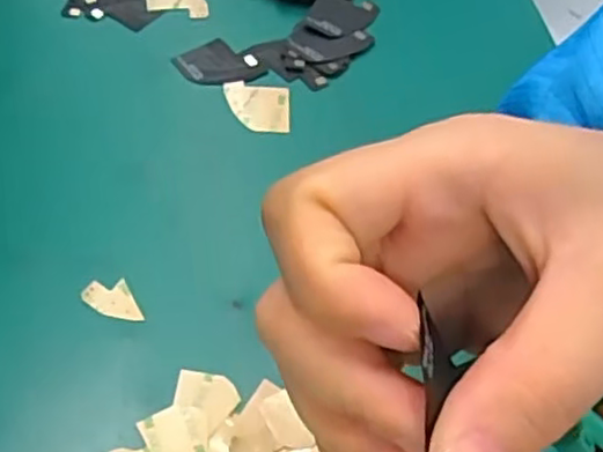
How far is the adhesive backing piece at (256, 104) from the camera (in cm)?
37.4
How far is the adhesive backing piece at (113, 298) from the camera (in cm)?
31.2
